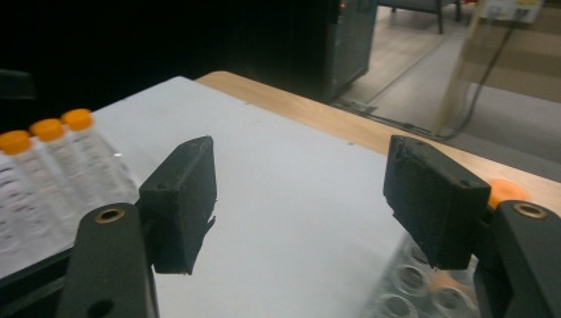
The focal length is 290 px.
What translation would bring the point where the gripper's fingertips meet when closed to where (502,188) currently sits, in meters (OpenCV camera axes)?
(0.111, 0.010, 0.042)

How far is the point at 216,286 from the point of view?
251 mm

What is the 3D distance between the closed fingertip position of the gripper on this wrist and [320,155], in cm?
27.6

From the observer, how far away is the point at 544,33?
3.458ft

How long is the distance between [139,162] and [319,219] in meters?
0.253

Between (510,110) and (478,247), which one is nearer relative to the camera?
(478,247)

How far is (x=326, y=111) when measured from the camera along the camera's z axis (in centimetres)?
50.9

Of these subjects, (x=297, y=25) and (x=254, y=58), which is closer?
(x=297, y=25)

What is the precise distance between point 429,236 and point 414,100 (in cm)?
203.4

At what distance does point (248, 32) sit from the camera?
1454 millimetres

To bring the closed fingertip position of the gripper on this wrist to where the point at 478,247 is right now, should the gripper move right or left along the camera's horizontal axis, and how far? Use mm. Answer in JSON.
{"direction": "right", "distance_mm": 41}

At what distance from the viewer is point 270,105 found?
0.531 m

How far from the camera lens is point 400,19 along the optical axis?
3.390 metres

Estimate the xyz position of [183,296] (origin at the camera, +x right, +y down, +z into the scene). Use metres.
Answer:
(-0.083, 0.118, 0.245)

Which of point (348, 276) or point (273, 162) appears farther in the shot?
point (273, 162)

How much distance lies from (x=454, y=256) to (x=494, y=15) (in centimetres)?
143.8

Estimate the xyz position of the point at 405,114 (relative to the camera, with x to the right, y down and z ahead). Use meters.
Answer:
(0.765, -0.270, 1.753)

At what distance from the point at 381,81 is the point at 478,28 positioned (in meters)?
0.931

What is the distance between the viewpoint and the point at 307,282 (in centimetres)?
25.0

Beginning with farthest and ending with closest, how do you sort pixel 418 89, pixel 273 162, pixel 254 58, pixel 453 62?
1. pixel 453 62
2. pixel 418 89
3. pixel 254 58
4. pixel 273 162

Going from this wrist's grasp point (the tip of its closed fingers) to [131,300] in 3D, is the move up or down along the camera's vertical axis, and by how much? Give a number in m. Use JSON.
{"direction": "down", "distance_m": 0.017}

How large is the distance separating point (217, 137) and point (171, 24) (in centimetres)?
97.4

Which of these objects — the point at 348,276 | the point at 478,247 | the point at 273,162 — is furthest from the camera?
the point at 273,162

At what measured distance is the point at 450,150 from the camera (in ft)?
1.354

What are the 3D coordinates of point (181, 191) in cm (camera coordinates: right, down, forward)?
(-2.5, 0.8, 7.2)

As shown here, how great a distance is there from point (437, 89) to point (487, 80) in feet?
2.646

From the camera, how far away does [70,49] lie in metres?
0.868
